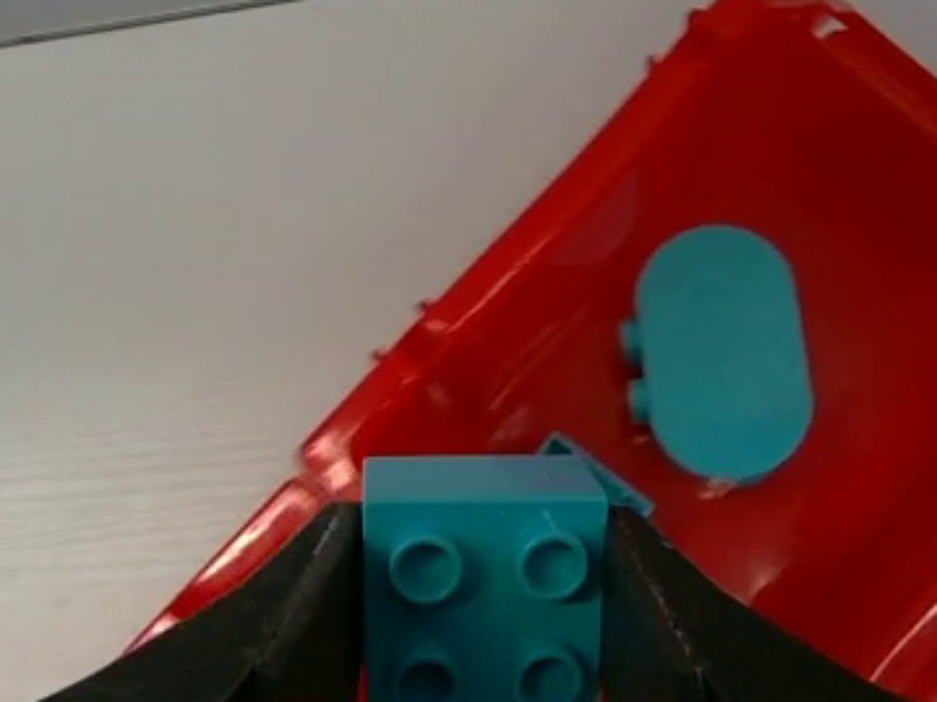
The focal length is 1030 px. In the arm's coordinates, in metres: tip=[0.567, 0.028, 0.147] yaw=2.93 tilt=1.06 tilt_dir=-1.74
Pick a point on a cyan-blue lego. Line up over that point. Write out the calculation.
Cyan-blue lego: at (484, 544)
Spot straight below the gripper: (479, 528)
Gap right in the picture ≈ 0.002 m
Gap up in the picture ≈ -0.004 m
Picture right, in the arm's axes = (cos(yaw), sin(yaw)) = (cos(2.93), sin(2.93)) = (-0.978, 0.210)
Picture up, in the arm's axes = (-sin(yaw), cos(yaw)) = (-0.210, -0.978)
Move = gap right · picture right + gap up · picture up = 0.002 · (-0.978, 0.210) + (-0.004) · (-0.210, -0.978) = (-0.001, 0.004) m
Target = tip + move = (0.567, 0.028) + (-0.001, 0.004) = (0.566, 0.032) m
Distance to move = √((-0.001)² + 0.004²) = 0.004 m
Lined up already (within 0.02 m)? 0.004 < 0.02, so yes
